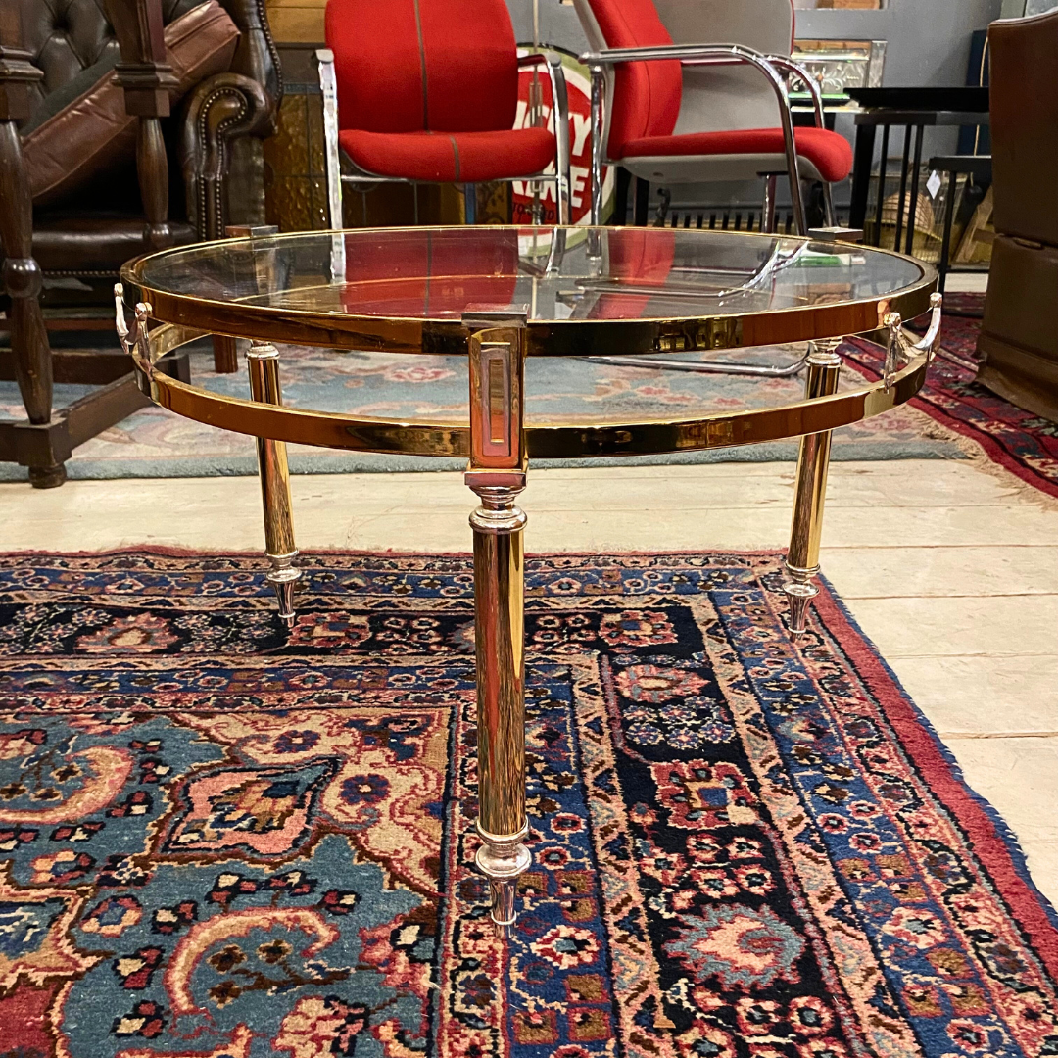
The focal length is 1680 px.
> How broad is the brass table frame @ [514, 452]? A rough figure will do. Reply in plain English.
From the image, the width of the brass table frame @ [514, 452] is estimated at 71 cm.
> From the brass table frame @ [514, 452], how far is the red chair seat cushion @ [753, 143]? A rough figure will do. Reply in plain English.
The red chair seat cushion @ [753, 143] lies at a distance from the brass table frame @ [514, 452] of about 256 cm.
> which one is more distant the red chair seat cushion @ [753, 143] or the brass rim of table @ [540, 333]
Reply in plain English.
Of the red chair seat cushion @ [753, 143] and the brass rim of table @ [540, 333], the more distant from the viewpoint is the red chair seat cushion.
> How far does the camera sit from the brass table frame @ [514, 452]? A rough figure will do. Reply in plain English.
The range from the camera to the brass table frame @ [514, 452] is 150 cm.
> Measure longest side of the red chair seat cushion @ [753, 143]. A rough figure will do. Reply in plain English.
Measured end to end, the red chair seat cushion @ [753, 143] is approximately 53 cm.
